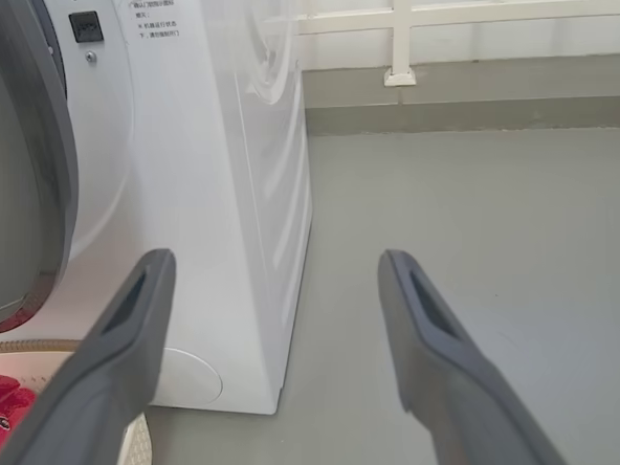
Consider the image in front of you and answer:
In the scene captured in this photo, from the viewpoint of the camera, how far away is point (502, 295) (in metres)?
0.721

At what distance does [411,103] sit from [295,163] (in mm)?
460

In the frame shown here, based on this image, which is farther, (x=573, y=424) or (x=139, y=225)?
(x=573, y=424)

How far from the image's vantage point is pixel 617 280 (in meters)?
0.730

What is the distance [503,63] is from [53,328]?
3.482 ft

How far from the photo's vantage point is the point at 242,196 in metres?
0.414

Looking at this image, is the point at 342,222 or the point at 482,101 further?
the point at 482,101

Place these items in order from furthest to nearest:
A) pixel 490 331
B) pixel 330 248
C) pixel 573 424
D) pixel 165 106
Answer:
pixel 330 248
pixel 490 331
pixel 573 424
pixel 165 106

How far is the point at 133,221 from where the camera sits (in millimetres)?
419

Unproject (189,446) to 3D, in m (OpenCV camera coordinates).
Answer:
(-0.131, 0.230, 0.568)

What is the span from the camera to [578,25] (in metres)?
1.109

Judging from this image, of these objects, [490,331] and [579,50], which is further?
[579,50]

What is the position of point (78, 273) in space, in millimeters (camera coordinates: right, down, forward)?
(-214, 39, 464)

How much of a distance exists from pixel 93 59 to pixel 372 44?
84.8 centimetres

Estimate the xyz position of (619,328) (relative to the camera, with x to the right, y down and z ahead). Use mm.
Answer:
(371, 113, 663)

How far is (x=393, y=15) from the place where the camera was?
1.012 m

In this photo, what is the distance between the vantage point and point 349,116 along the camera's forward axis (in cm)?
106.0

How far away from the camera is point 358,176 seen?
0.986m

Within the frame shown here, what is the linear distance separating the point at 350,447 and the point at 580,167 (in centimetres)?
68.6

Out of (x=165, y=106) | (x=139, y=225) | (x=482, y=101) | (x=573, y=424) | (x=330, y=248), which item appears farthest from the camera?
(x=482, y=101)

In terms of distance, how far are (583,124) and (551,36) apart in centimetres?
22.2

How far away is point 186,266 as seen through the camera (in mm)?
441

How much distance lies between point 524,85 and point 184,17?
932 mm
